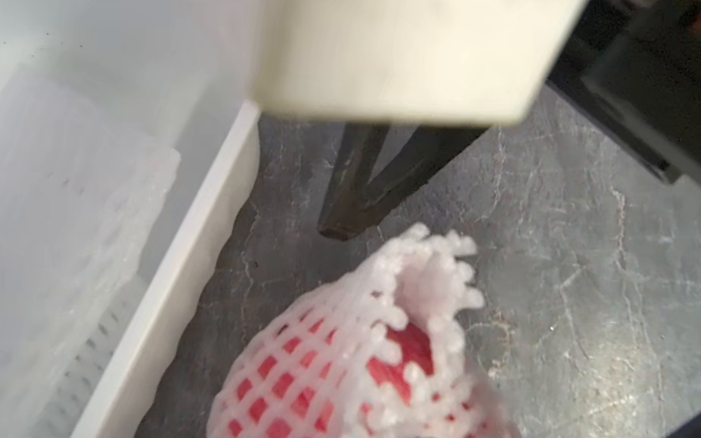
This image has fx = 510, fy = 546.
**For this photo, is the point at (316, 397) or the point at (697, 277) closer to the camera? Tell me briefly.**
The point at (316, 397), by the look of it.

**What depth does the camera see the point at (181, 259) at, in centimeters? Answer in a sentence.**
That's 14.5 centimeters.

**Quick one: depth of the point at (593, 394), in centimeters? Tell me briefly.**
Somewhere near 19.9 centimeters.

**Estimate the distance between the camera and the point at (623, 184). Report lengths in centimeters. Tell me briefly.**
About 23.0 centimeters from the camera.

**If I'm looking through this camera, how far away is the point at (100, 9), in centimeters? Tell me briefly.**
Around 21.2 centimeters.

